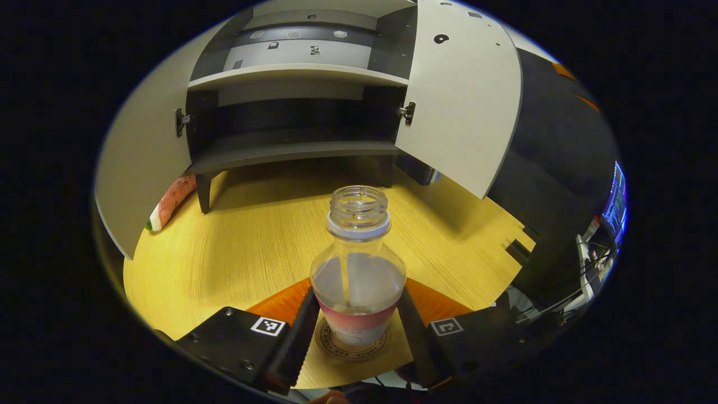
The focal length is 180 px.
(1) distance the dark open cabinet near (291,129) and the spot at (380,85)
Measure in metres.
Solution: 0.272 metres
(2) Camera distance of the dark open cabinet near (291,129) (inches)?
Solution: 16.3 inches
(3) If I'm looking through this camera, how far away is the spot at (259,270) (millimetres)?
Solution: 205 millimetres
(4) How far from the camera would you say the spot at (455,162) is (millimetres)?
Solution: 243 millimetres
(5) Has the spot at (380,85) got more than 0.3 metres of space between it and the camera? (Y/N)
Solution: Y
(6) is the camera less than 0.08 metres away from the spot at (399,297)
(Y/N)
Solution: N
